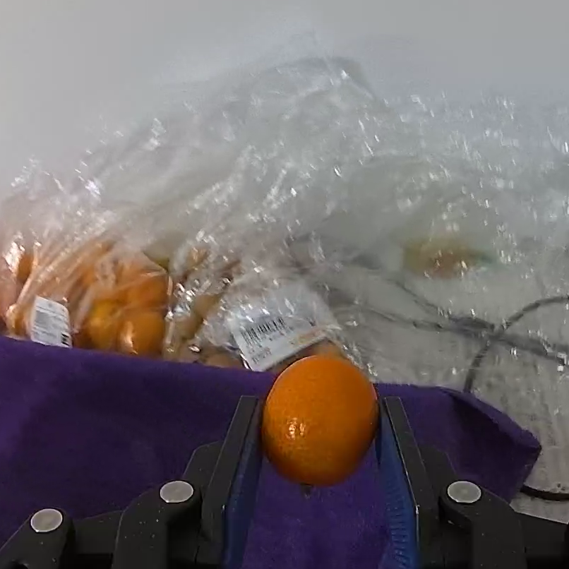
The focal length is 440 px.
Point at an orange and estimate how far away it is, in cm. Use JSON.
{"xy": [320, 406], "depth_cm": 10.7}
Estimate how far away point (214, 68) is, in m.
0.251
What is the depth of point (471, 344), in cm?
23.5
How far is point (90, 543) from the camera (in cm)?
6.2
